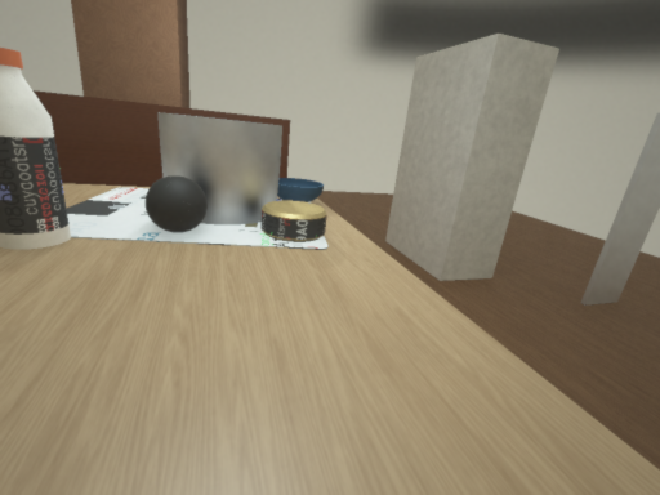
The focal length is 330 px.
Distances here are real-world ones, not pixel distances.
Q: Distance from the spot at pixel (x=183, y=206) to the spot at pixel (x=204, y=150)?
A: 8.5 cm
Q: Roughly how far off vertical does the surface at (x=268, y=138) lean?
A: 1°
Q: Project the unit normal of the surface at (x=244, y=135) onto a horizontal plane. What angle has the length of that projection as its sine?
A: 90°
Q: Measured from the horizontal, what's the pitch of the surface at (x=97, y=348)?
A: 0°
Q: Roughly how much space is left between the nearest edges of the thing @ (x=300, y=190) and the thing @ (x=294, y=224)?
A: 11.2 cm
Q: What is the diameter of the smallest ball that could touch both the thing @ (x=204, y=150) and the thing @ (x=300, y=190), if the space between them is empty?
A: 2.9 cm
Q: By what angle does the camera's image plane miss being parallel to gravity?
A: 20°
